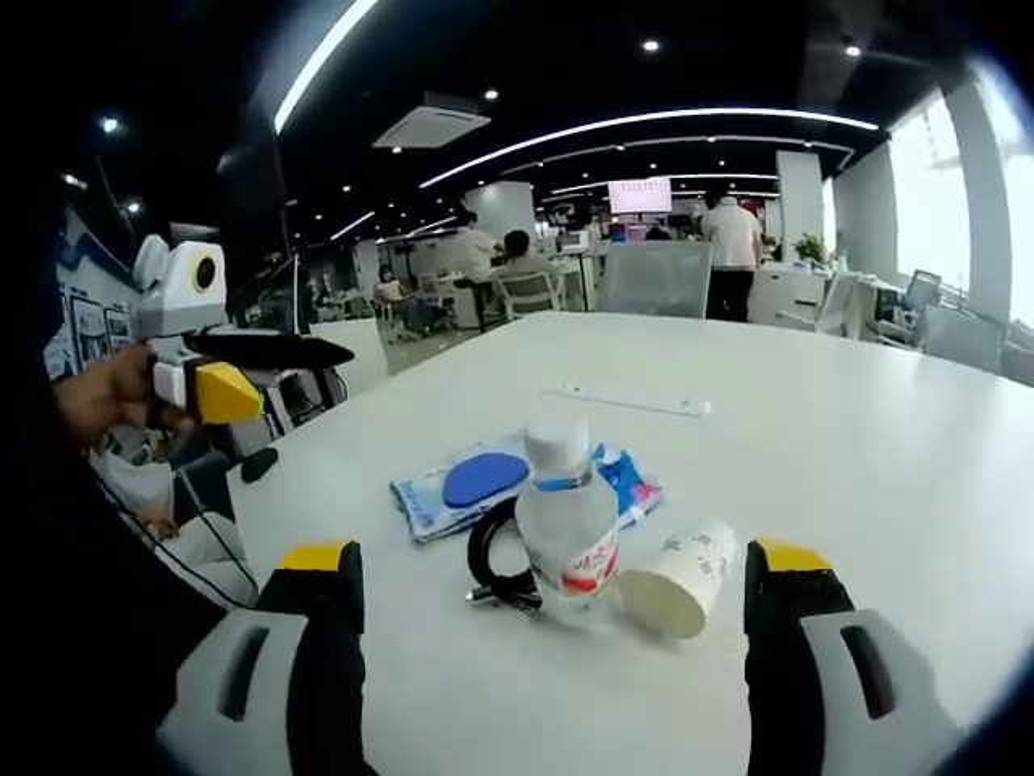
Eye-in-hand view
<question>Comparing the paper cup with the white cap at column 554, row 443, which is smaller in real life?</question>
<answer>The white cap</answer>
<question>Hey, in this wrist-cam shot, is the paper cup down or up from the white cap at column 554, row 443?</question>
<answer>Down</answer>
